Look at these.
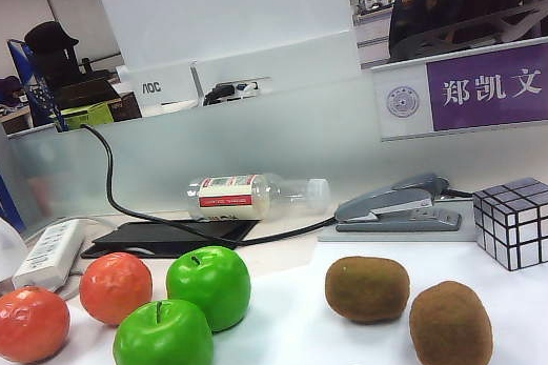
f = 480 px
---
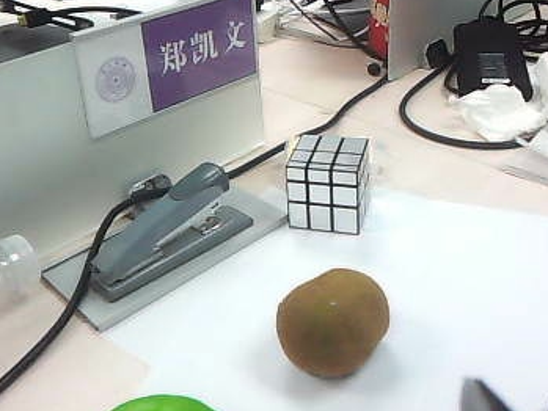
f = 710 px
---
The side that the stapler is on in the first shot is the right.
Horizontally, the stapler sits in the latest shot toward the left.
